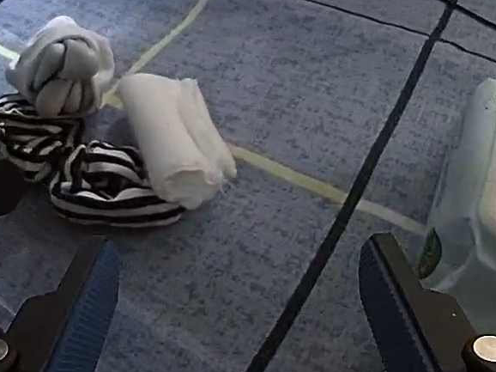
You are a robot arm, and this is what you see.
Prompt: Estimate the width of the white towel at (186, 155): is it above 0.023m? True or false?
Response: true

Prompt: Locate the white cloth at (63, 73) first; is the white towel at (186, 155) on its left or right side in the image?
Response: right

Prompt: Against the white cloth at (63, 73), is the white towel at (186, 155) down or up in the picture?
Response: down

